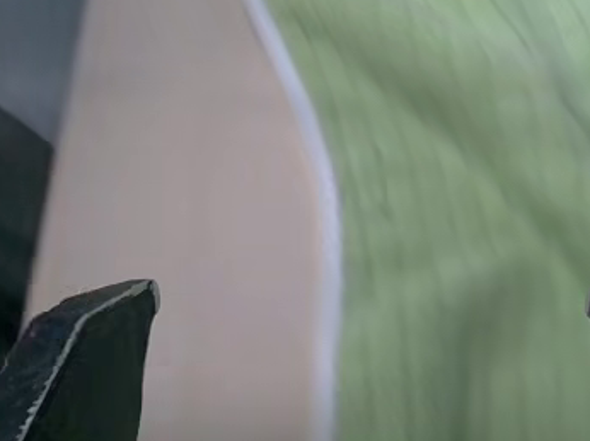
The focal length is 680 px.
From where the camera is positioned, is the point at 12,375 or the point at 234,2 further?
the point at 234,2

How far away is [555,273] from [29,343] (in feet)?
0.627

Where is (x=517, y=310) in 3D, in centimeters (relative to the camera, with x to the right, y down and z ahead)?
(7.3, 3.0, 21.8)

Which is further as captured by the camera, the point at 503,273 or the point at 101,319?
the point at 503,273

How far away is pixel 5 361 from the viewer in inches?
2.74

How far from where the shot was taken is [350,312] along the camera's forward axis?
219 mm

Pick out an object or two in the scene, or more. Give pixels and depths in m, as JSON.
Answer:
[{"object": "towel", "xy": [503, 213], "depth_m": 0.236}]

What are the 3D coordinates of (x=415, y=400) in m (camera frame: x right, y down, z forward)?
(0.037, 0.055, 0.204)

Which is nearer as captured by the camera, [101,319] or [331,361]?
[101,319]

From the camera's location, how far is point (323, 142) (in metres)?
0.256

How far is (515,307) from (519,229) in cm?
3.0

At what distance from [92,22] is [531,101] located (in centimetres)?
18.3

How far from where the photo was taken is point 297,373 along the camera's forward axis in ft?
0.681

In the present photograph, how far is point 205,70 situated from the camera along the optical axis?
27.4cm

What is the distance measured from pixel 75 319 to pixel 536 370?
0.554ft

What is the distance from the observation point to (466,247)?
23.0 centimetres

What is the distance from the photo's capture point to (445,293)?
8.74 inches

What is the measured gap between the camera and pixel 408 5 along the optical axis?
297mm
